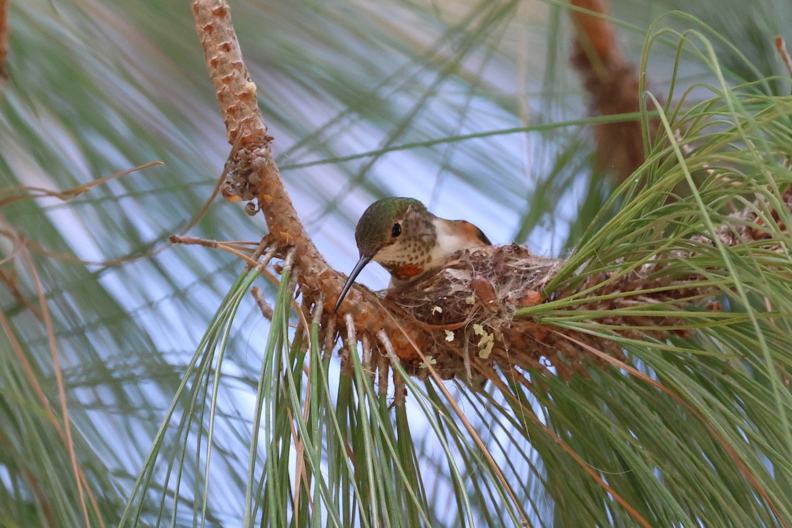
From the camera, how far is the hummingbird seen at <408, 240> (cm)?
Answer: 29.4
